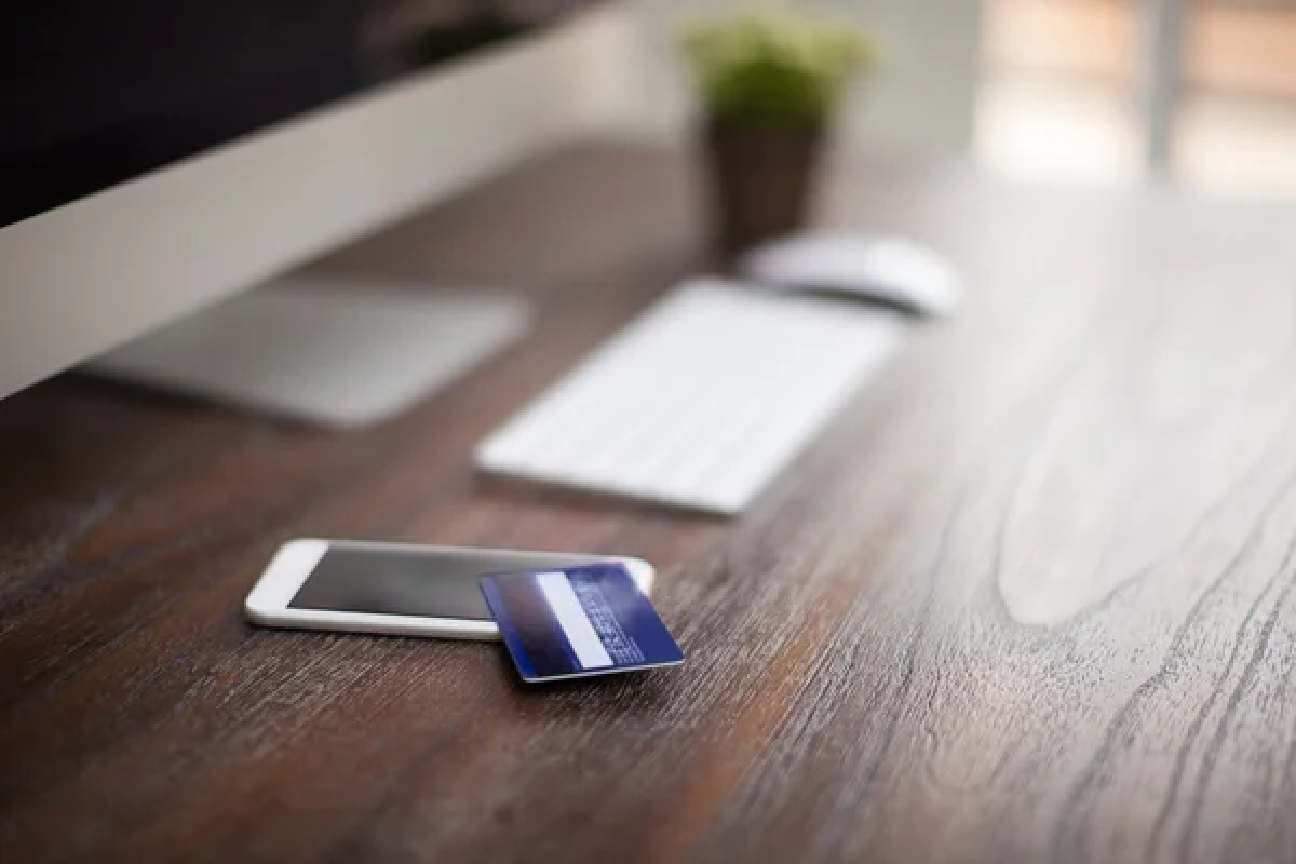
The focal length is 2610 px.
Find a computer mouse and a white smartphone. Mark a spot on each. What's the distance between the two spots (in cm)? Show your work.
Computer mouse: at (858, 271), depth ≈ 132.4 cm
White smartphone: at (396, 588), depth ≈ 101.7 cm
Gap across the image ≈ 25.0 cm
Depth gap = 132.4 - 101.7 = 30.7 cm
Straight-line distance = √(gap across the image² + depth gap²) = √(25.0² + 30.7²) = 39.6 cm
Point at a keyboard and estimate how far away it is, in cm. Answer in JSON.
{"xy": [698, 396], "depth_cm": 119.7}
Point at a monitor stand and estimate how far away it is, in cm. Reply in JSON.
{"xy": [322, 348], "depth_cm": 125.7}
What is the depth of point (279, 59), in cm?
113.6
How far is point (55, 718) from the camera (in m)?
0.94
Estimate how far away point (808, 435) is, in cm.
117.0
